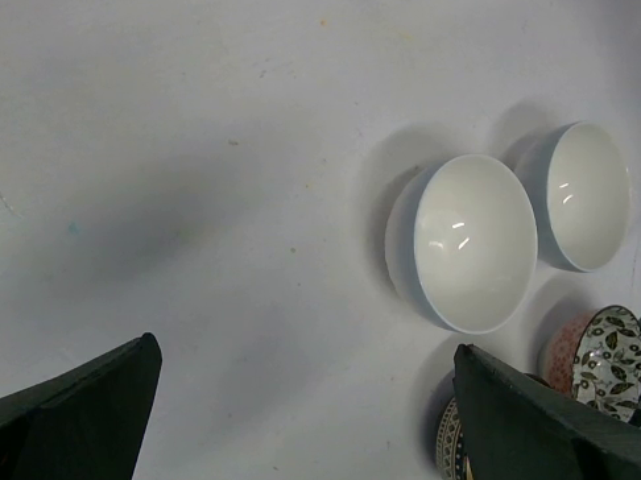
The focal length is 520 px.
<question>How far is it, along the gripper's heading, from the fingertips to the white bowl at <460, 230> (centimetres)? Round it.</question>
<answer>approx. 20 centimetres</answer>
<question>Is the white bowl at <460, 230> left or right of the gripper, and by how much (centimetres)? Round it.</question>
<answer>right by 11 centimetres</answer>
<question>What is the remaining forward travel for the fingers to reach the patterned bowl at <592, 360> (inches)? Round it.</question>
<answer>approx. 7 inches</answer>
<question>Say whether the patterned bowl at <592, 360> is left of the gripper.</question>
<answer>no</answer>
